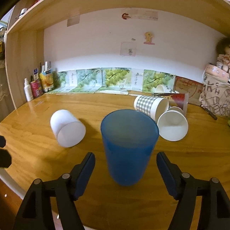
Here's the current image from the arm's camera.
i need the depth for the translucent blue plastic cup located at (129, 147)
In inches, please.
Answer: 3.5 inches
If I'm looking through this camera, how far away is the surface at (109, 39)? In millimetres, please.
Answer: 439 millimetres
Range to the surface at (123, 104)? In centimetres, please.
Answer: 38.4 centimetres
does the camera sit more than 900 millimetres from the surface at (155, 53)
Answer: No
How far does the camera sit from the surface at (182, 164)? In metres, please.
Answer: 0.169 metres
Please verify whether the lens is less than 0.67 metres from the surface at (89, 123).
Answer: Yes
